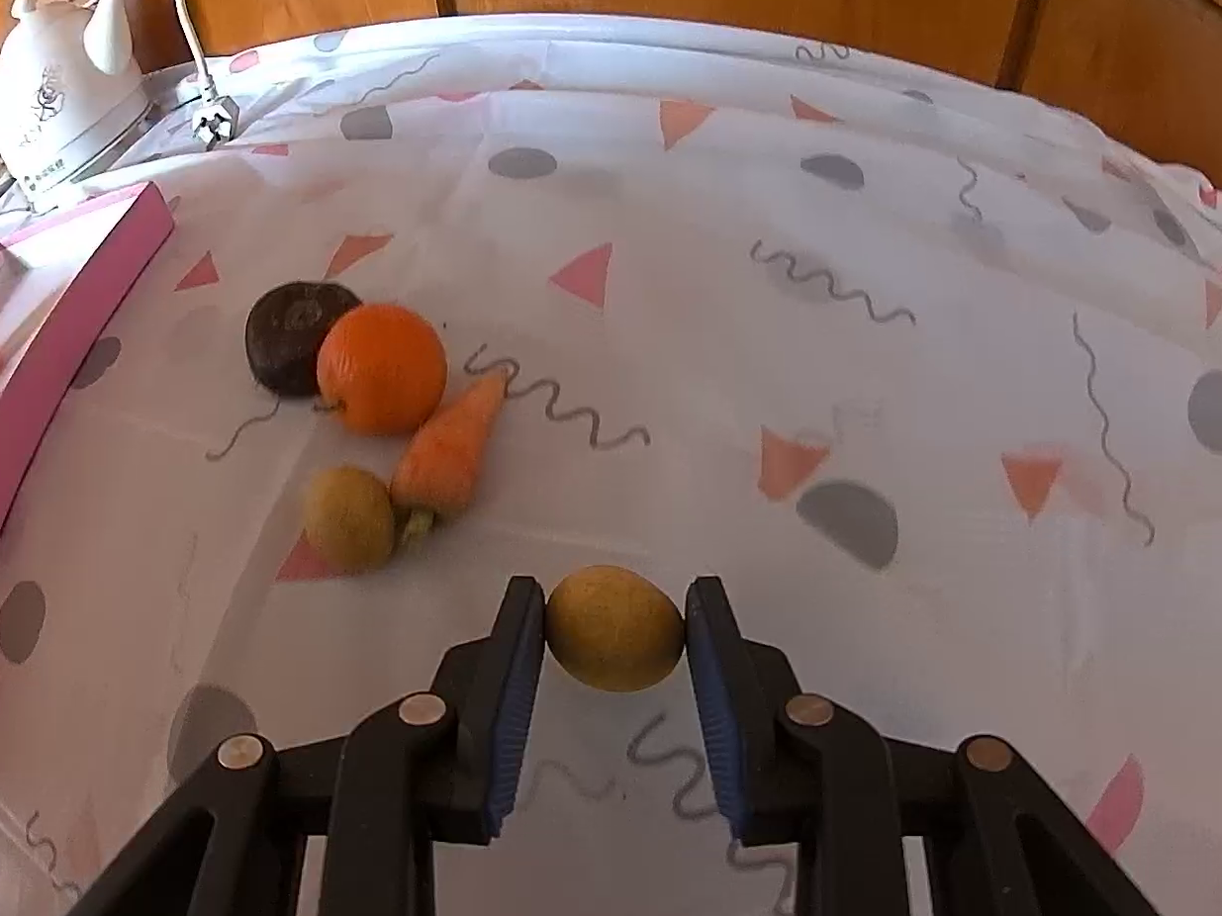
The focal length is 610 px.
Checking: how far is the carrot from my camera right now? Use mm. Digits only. 148
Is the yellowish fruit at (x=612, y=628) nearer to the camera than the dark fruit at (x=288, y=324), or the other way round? yellowish fruit
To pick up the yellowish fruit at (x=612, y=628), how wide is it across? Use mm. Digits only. 28
